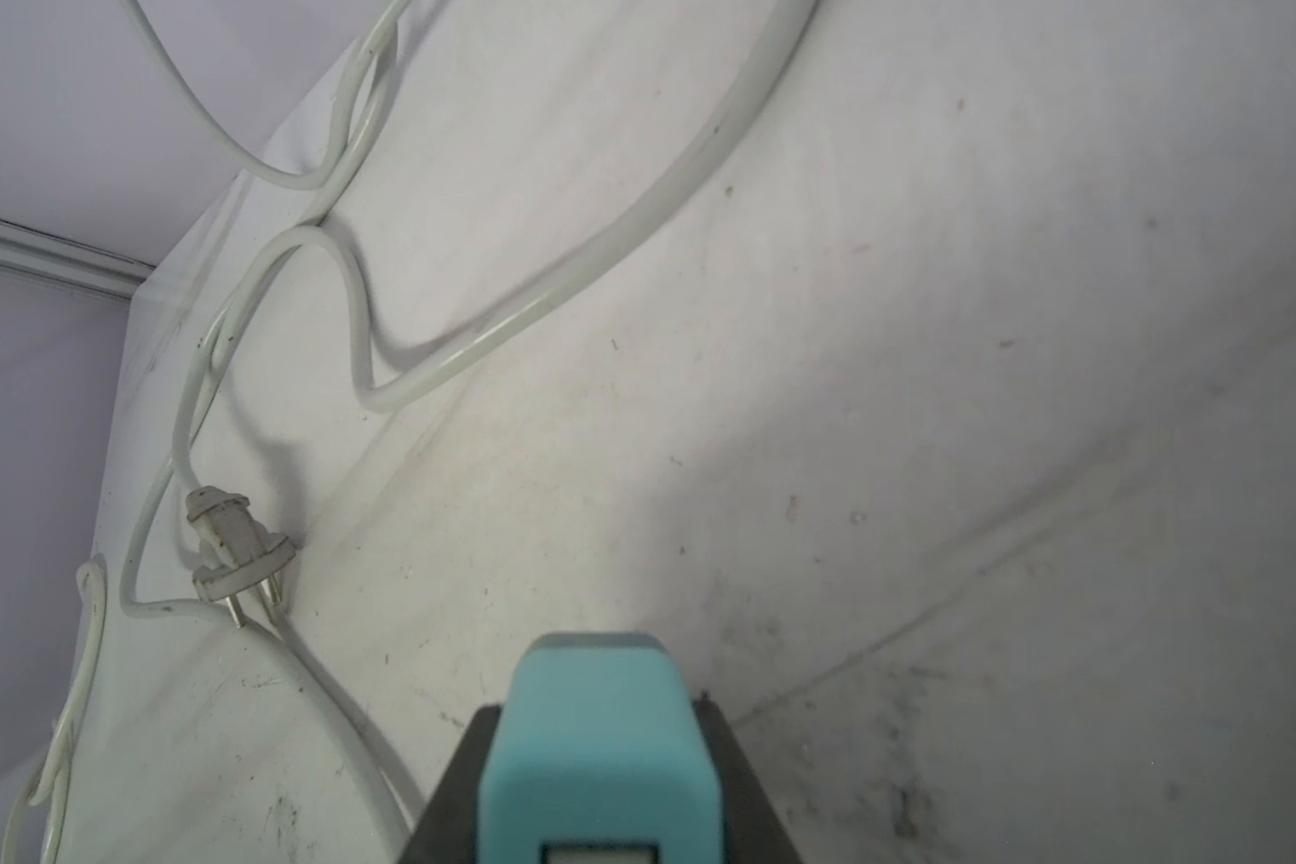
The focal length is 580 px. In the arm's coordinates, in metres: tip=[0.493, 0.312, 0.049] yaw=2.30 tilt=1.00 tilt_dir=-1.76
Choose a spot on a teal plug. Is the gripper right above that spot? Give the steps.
Teal plug: at (599, 803)
Spot straight below the gripper: (675, 705)
Error right in the image ≈ 0.026 m, ignoring height (the point only appears left of the landing spot because of the viewpoint)
Error up in the image ≈ 0.002 m
Image right, in the arm's axes = (cos(yaw), sin(yaw)) = (cos(2.30), sin(2.30)) = (-0.666, 0.746)
Image up, in the arm's axes = (-sin(yaw), cos(yaw)) = (-0.746, -0.666)
Move = error right * image right + error up * image up = 0.026 * (-0.666, 0.746) + 0.002 * (-0.746, -0.666) = (-0.019, 0.018) m
New position = tip + move = (0.493, 0.312) + (-0.019, 0.018) = (0.474, 0.330) m
Distance to move = sqrt((-0.019)^2 + 0.018^2) = 0.026 m
Lined up (within 0.02 m)? 0.026 >= 0.02, so no
